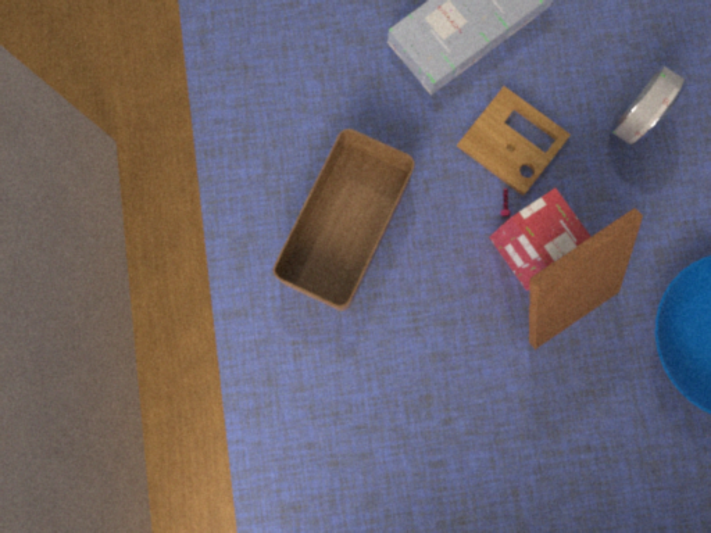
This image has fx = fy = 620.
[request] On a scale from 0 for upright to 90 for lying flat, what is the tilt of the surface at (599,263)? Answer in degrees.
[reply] 24°
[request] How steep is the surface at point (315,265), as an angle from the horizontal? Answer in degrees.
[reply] 0°
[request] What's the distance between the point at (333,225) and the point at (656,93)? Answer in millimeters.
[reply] 374 millimetres
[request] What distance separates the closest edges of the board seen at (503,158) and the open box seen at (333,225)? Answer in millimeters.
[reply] 65 millimetres
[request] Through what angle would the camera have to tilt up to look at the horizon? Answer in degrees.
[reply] 82°
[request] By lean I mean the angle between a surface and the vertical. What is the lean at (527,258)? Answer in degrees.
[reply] 0°
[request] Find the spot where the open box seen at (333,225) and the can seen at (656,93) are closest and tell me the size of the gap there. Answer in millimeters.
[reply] 230 millimetres
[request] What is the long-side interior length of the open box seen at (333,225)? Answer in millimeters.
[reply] 180 millimetres
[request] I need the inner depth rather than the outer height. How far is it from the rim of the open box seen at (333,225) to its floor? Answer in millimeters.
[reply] 54 millimetres
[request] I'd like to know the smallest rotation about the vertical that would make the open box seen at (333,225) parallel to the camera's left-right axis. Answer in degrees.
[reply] 65°
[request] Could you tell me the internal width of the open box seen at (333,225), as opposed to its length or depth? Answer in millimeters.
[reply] 86 millimetres
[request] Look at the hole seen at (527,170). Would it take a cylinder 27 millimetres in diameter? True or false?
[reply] false
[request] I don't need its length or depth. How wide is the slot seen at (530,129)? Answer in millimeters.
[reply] 24 millimetres
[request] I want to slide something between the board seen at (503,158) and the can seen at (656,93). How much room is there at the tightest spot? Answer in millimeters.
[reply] 43 millimetres
